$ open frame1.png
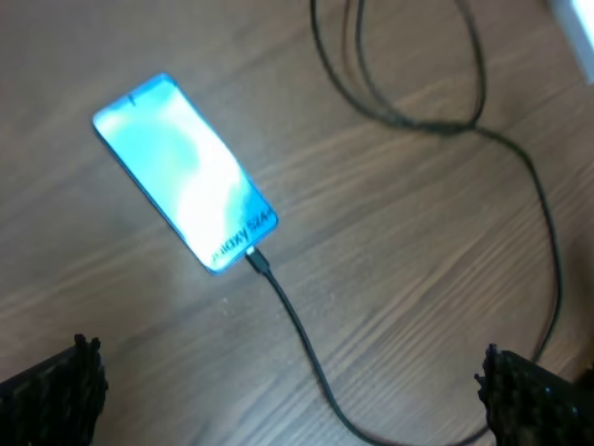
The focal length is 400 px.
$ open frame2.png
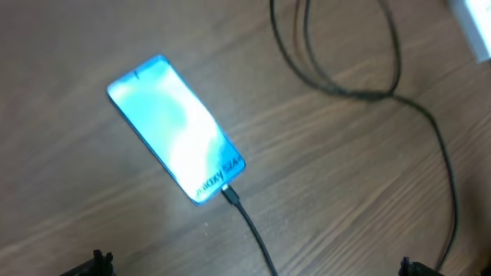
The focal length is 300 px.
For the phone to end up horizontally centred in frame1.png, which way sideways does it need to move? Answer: Right.
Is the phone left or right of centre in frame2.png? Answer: Left.
